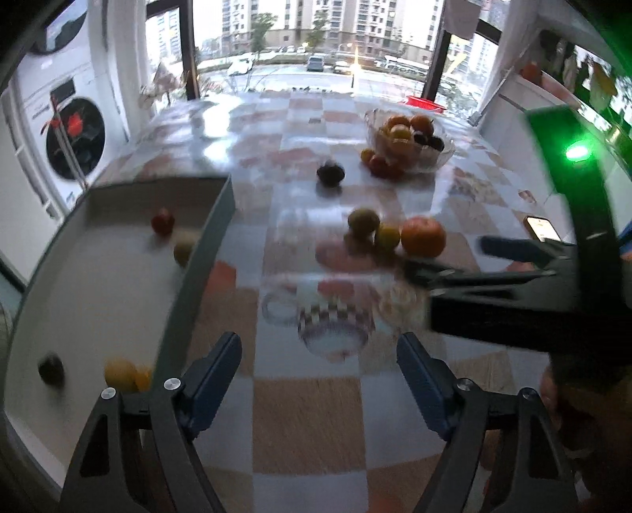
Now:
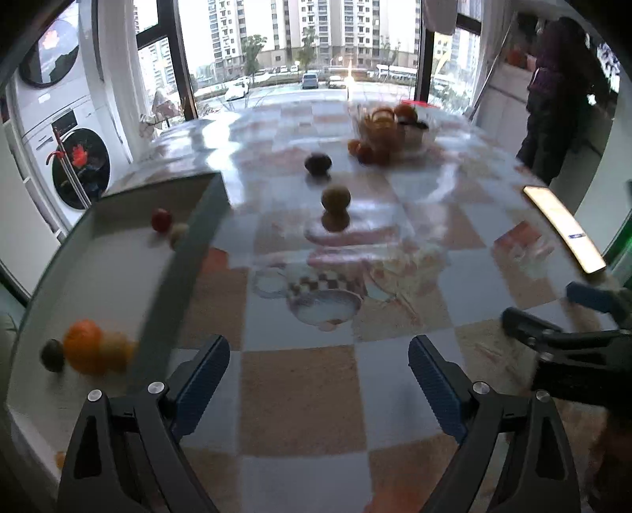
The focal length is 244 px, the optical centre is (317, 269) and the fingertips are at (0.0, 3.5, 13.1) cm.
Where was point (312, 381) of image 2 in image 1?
[319, 409]
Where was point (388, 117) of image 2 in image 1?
[406, 131]
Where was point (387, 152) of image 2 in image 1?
[400, 167]
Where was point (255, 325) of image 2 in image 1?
[266, 352]
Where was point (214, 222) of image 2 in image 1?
[221, 232]
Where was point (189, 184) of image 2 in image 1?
[196, 185]
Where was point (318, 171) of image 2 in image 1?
[330, 183]
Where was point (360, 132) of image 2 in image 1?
[375, 142]
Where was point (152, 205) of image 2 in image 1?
[153, 201]
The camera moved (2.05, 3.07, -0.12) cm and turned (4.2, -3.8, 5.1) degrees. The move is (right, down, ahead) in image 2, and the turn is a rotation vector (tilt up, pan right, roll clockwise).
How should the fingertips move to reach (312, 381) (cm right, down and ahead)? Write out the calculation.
Same point in image 1: (319, 409)
Lens distortion: too large to triangulate
Depth ≈ 12.0 cm
Right of the camera ≈ -0.3 cm
Down from the camera ≈ 5.9 cm
Offset = (right, down, depth) - fingertips = (-0.3, 5.9, 12.0) - (0.0, 3.5, 13.1) = (-0.3, 2.4, -1.1) cm
Between the fingers? no
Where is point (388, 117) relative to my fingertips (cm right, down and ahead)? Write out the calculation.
Same point in image 1: (406, 131)
Lens distortion: too large to triangulate
Depth ≈ 24.3 cm
Right of the camera ≈ 8.5 cm
Down from the camera ≈ -18.3 cm
Offset = (right, down, depth) - fingertips = (8.5, -18.3, 24.3) - (0.0, 3.5, 13.1) = (8.5, -21.8, 11.2) cm
Between the fingers? no
